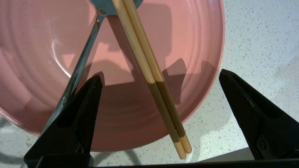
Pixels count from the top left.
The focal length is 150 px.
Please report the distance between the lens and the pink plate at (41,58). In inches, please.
approximately 4.7 in
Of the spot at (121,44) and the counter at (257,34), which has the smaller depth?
the spot at (121,44)
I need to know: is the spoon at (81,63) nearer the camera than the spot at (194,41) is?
yes
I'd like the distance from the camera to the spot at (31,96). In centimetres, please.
approximately 11.3 cm
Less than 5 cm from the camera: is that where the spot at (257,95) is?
no
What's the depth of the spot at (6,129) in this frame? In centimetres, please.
approximately 12.5 cm
